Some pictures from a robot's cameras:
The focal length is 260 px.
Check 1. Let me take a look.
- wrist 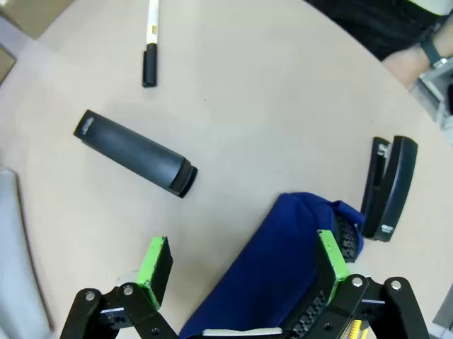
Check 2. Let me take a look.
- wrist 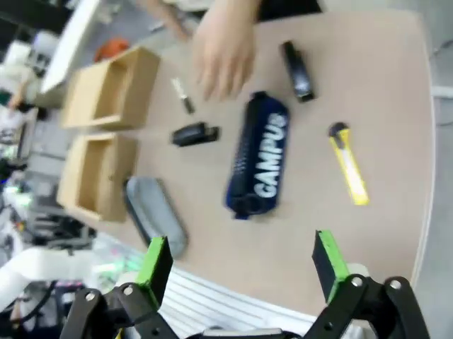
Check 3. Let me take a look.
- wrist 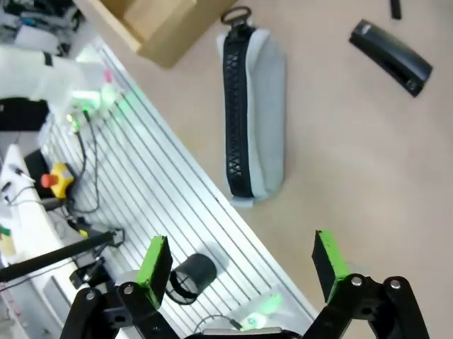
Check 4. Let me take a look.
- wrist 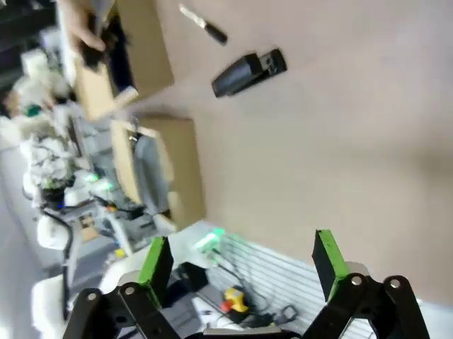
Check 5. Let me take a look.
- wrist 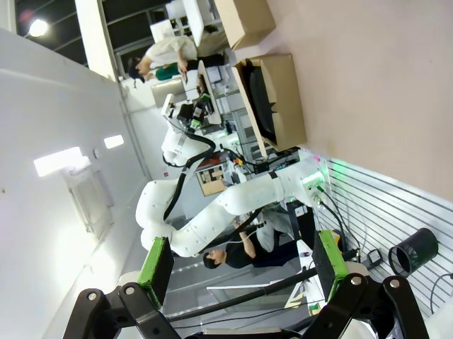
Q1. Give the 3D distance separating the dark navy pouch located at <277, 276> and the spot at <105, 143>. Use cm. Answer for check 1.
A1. 19.4 cm.

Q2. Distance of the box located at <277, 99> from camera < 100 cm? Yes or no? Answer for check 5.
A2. Yes.

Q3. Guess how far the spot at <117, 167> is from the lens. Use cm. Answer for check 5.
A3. 397.0 cm.

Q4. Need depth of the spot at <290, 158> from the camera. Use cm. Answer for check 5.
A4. 262.7 cm.

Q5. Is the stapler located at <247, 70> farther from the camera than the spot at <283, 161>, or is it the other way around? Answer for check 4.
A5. The spot at <283, 161>.

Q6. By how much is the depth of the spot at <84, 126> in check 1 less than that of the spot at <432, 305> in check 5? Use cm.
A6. 21.1 cm.

